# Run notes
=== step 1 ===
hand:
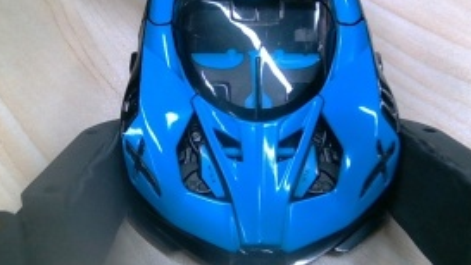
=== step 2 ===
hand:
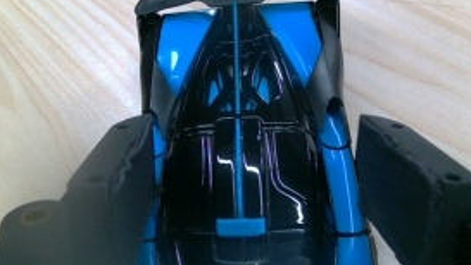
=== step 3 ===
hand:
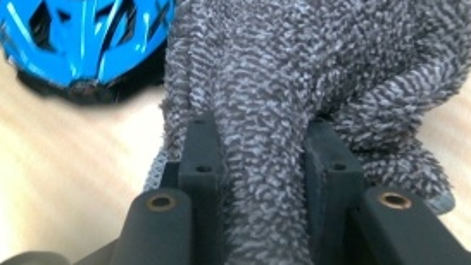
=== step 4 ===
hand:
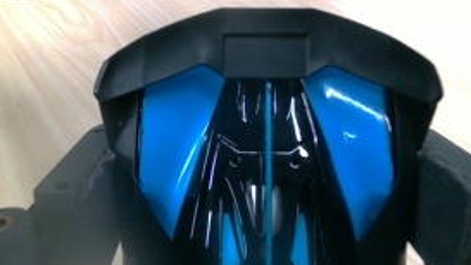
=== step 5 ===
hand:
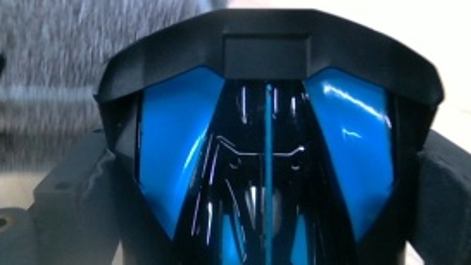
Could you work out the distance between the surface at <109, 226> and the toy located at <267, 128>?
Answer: 0.038 metres
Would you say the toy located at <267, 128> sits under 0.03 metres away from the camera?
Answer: no
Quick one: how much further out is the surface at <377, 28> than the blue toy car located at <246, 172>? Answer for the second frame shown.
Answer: 0.071 metres
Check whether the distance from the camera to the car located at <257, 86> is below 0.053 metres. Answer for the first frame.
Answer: no
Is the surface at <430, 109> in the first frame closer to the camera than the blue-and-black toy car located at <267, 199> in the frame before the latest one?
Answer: no
